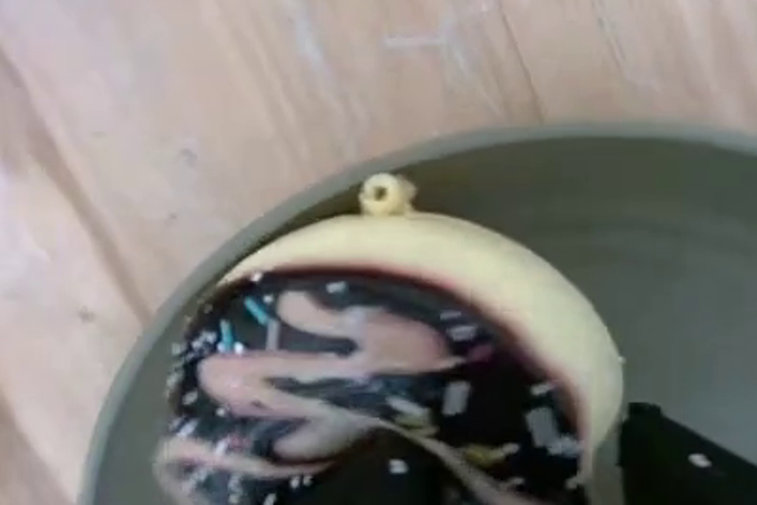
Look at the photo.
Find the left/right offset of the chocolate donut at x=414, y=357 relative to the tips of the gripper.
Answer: Left: 1.9 cm.
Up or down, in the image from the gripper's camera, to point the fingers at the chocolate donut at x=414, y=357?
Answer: Up.
